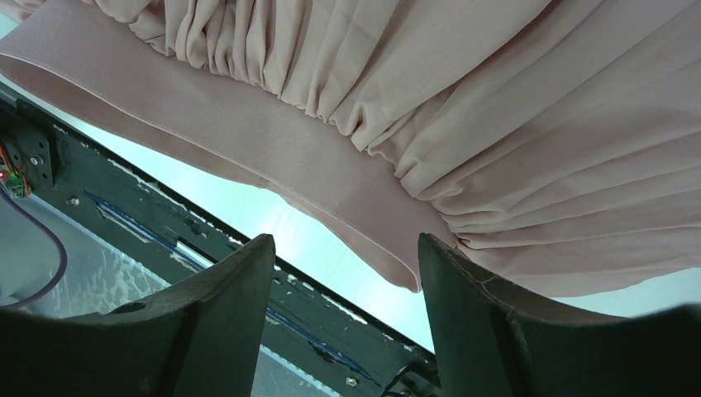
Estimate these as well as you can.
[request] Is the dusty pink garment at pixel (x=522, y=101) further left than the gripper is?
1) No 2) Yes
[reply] 1) No
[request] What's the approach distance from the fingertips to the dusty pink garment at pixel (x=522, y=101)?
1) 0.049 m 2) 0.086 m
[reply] 1) 0.049 m
